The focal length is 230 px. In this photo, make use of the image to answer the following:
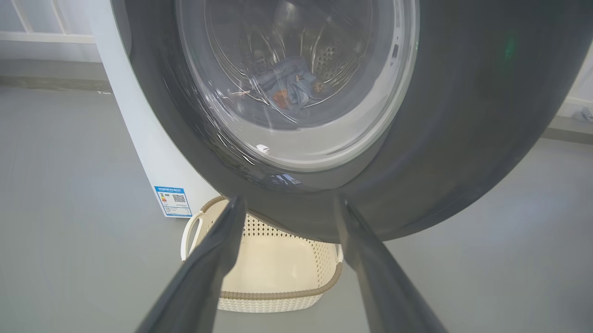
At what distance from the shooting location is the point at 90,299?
421 mm

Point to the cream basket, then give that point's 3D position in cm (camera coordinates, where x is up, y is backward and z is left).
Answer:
(273, 277), at (-25.9, -50.9, 5.4)

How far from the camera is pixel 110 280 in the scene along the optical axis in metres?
0.453

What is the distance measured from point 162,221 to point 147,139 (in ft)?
0.848

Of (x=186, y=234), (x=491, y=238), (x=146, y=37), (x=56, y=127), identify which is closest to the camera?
(x=146, y=37)

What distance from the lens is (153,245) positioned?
525 millimetres

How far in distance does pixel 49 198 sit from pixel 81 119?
0.428m

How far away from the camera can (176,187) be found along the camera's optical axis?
0.503m

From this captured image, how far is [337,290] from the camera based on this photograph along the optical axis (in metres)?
0.493

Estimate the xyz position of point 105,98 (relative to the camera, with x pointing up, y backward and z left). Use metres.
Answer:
(0.290, -0.999, 0.870)

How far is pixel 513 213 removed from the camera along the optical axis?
74.7cm

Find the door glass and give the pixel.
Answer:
(292,87)

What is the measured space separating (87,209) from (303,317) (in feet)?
1.980

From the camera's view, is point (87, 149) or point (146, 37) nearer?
point (146, 37)

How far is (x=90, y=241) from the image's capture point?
51.2 centimetres

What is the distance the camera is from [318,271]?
51.3 cm

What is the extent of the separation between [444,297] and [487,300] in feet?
0.345

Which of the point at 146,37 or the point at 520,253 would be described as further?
the point at 520,253

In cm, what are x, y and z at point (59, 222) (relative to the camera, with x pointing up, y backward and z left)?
(-15.0, -53.4, 59.1)
